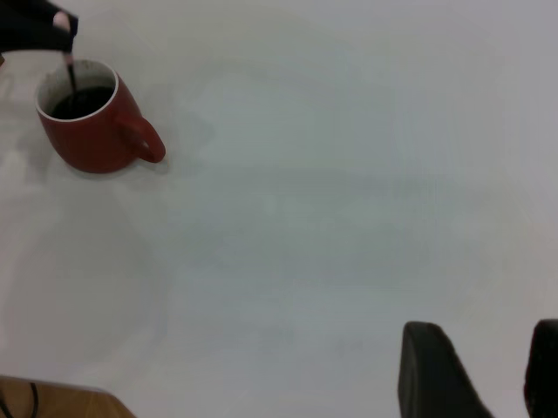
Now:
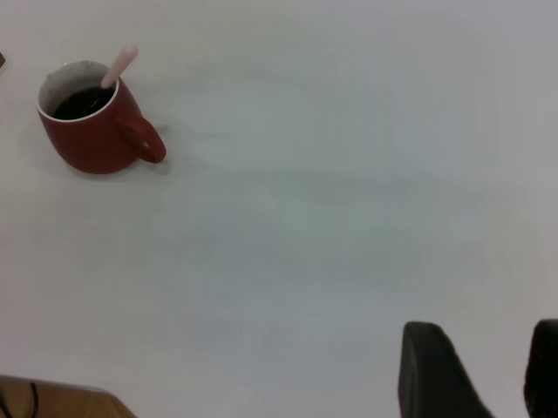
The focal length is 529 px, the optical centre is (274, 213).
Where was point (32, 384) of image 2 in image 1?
[32, 384]
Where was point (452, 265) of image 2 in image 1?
[453, 264]
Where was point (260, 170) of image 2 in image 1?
[260, 169]
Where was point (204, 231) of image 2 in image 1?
[204, 230]
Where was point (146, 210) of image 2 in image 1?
[146, 210]
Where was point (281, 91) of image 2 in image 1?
[280, 90]
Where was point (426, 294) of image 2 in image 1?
[426, 294]
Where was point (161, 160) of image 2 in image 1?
[161, 160]
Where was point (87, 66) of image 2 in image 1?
[86, 66]
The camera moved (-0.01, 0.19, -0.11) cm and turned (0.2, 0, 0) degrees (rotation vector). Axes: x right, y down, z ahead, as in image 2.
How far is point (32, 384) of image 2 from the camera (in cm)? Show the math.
Same point in image 1: (32, 384)
Lens distortion: small
With the camera's turn undone = (32, 384) rotated by (-0.2, 0, 0) degrees = (32, 386)
Disparity in y = 386 - 384 = 2 px, too small to triangulate
Depth: about 47.7 cm
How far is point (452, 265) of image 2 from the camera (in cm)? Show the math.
Same point in image 1: (453, 264)
Lens distortion: small
With the camera's turn undone = (453, 264) rotated by (-0.2, 0, 0) degrees = (453, 266)
Disparity in x = 453 - 452 = 1 px, too small to triangulate
Depth: about 52.0 cm
